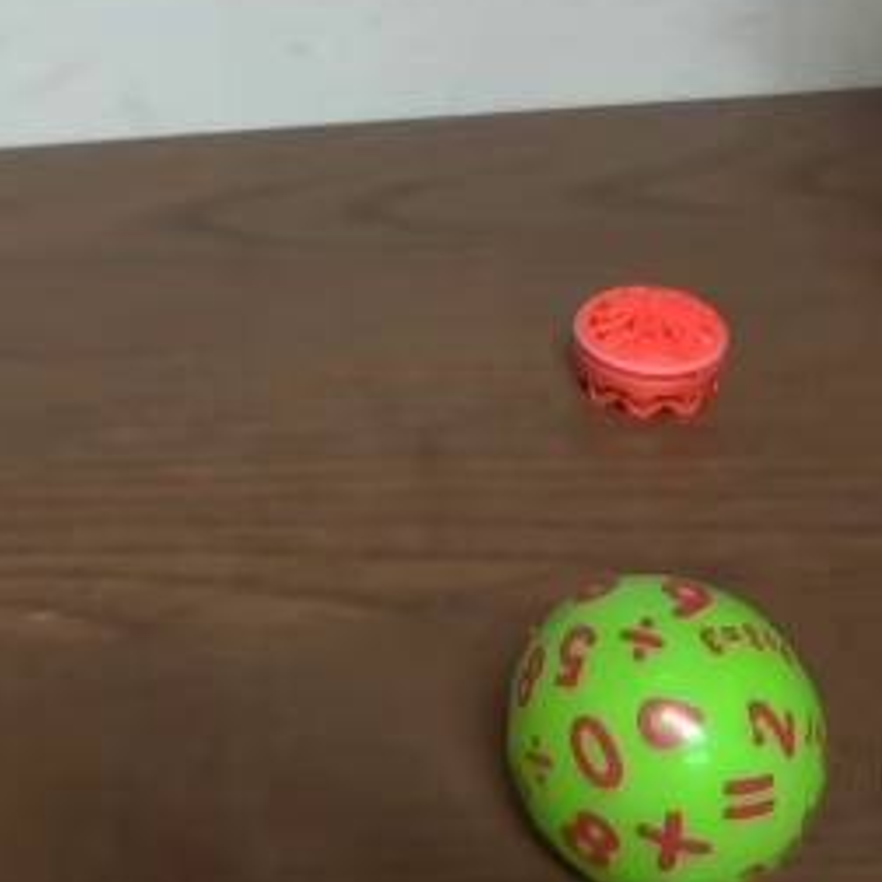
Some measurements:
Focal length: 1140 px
### Which of the green ball or the orange disc would a wiper moving downward from the image's top border reach sooner?
the orange disc

### If the photo were read like a map with north at the top, which of the orange disc or the green ball would be further south?
the green ball

### Would it be a mistake to say the orange disc is farther from the camera than the green ball?
no

### Which side should I shove the orange disc from, right or left, so it slides out of the frame across the more distant side edge?
right

### Suppose the picture is rotated 270 degrees clockwise. Is the green ball then in the top or bottom half?
top

### Counting pixel columns from the left edge, does the orange disc come after the middle column?
yes

